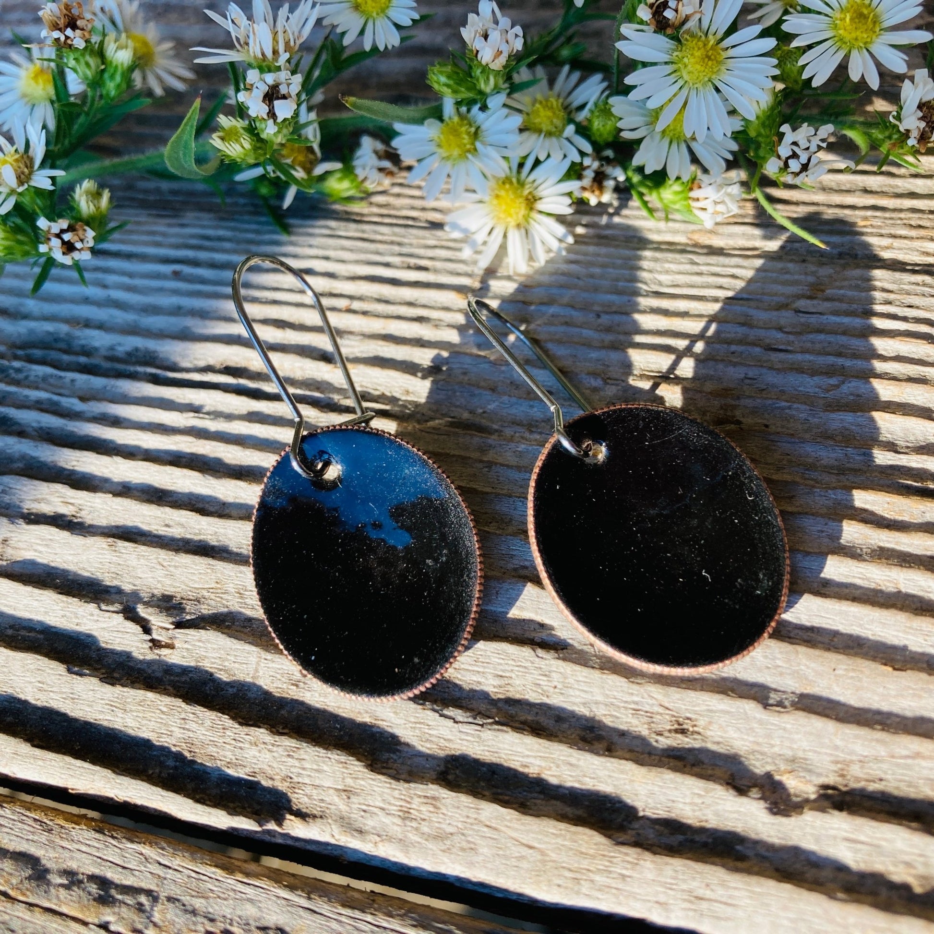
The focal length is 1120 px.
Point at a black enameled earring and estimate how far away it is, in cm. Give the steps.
Position in the image: (363, 547)
Endpoints: (265, 256), (411, 693)
Span in the image = sqrt((411 - 265)**2 + (693 - 256)**2) = 461 px
Actual span ~ 4.1 cm
Depth = focal length * actual span / span in the image = 1120 * 4.1 / 461 = 10.0 cm
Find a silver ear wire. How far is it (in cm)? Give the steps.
Position in the image: (272, 366)
Endpoints: (257, 256), (318, 472)
Span in the image = sqrt((318 - 257)**2 + (472 - 256)**2) = 224 px
Actual span ~ 2.2 cm
Depth = focal length * actual span / span in the image = 1120 * 2.2 / 224 = 11.0 cm
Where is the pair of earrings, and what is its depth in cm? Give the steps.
Position in the image: (591, 536)
Endpoints: (255, 532), (785, 544)
Span in the image = sqrt((785 - 255)**2 + (544 - 532)**2) = 530 px
Actual span ~ 4.6 cm
Depth = focal length * actual span / span in the image = 1120 * 4.6 / 530 = 9.7 cm
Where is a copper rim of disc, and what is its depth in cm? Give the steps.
Position in the image: (475, 594)
Endpoints: (339, 424), (414, 695)
Span in the image = sqrt((414 - 339)**2 + (695 - 424)**2) = 281 px
Actual span ~ 2.4 cm
Depth = focal length * actual span / span in the image = 1120 * 2.4 / 281 = 9.6 cm
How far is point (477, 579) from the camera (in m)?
0.097
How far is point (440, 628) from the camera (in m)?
0.096
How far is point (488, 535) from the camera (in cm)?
10.2
